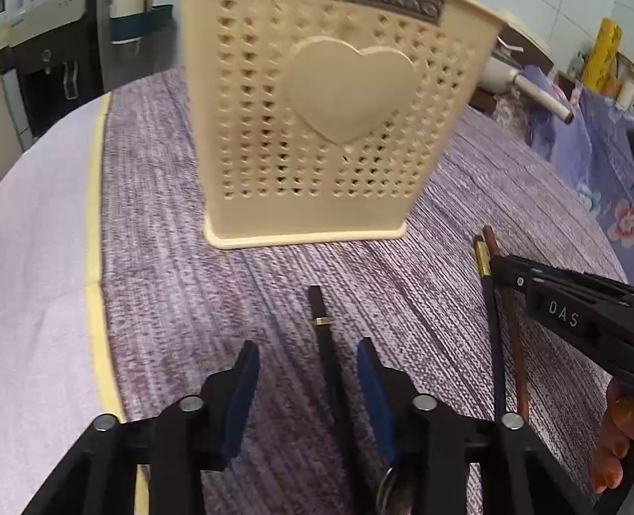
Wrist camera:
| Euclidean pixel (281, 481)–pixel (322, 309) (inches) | 3.3 |
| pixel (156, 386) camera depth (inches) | 4.5 |
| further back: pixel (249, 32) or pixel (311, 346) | pixel (311, 346) |
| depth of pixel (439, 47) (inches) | 3.8 |
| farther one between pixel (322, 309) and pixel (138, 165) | pixel (138, 165) |
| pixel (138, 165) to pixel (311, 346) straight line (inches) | 8.0 |
